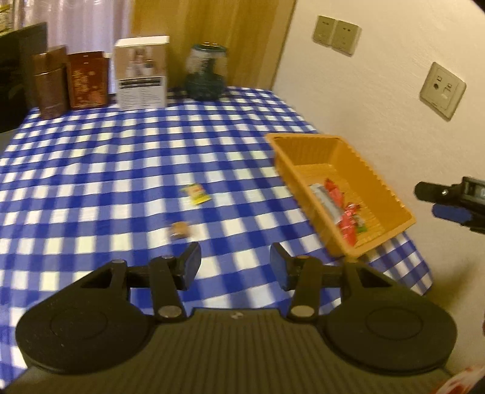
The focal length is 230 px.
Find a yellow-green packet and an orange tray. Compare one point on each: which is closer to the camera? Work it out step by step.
Yellow-green packet: at (196, 194), depth ~ 35.3 cm
Orange tray: at (376, 185), depth ~ 39.6 cm
Depths: 35.3 < 39.6
Closer: yellow-green packet
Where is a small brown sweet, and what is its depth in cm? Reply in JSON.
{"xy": [180, 229], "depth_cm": 30.1}
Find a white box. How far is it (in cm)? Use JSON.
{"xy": [142, 72], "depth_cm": 46.7}
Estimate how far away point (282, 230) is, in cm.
34.3
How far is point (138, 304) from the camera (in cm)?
21.9
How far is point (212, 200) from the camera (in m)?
0.363
